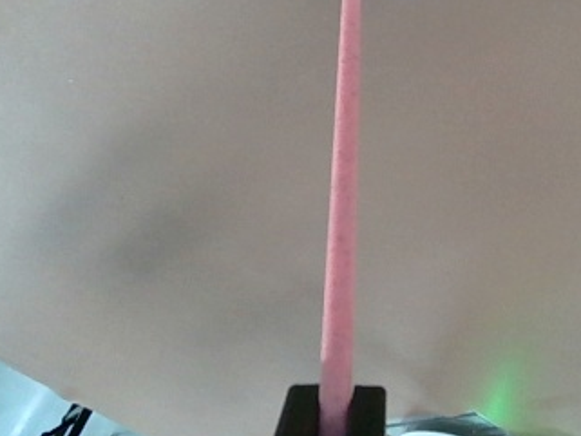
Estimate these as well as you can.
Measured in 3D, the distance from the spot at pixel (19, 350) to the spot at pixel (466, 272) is 0.863 m.
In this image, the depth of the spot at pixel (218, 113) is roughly 0.534 m.
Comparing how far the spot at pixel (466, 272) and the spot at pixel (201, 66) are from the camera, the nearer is the spot at pixel (201, 66).
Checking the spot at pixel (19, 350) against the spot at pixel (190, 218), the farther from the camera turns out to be the spot at pixel (19, 350).
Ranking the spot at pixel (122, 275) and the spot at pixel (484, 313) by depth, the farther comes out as the spot at pixel (122, 275).
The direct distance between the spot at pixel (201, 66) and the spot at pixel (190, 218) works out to 0.205 m.
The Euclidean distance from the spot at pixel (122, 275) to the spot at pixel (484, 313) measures 0.418 m.
